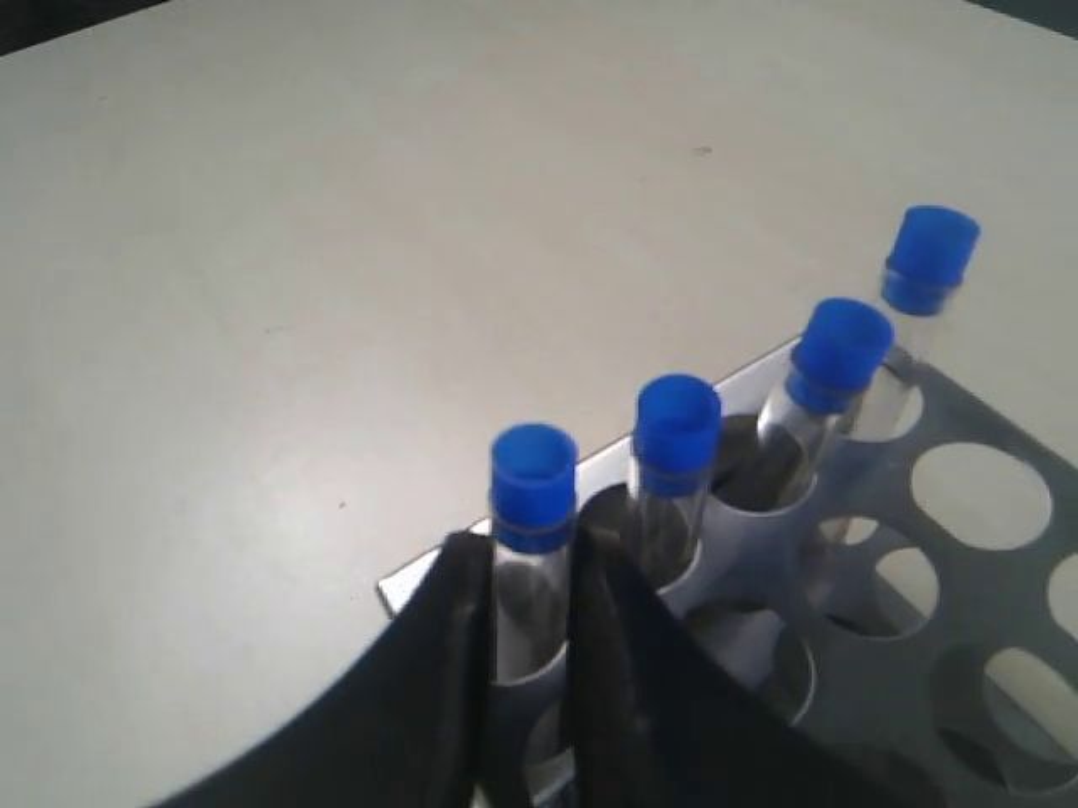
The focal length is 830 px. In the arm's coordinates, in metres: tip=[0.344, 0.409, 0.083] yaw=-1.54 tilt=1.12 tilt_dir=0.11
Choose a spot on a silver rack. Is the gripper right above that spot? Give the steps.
Silver rack: at (994, 590)
Where the gripper would land: (532, 589)
Error right in the picture: about 0.069 m
Error up in the picture: about 0.005 m
Picture right, in the arm's axes = (cos(yaw), sin(yaw)) = (cos(-1.54), sin(-1.54)) = (0.031, -1.000)
Picture up, in the arm's axes = (-sin(yaw), cos(yaw)) = (1.000, 0.031)
Move = error right * picture right + error up * picture up = 0.069 * (0.031, -1.000) + 0.005 * (1.000, 0.031) = (0.007, -0.069) m
Goal = tip + move = (0.344, 0.409) + (0.007, -0.069) = (0.351, 0.340) m
Length of the move = sqrt(0.007^2 + (-0.069)^2) = 0.069 m
Lined up (within 0.02 m)? 0.069 >= 0.02, so no
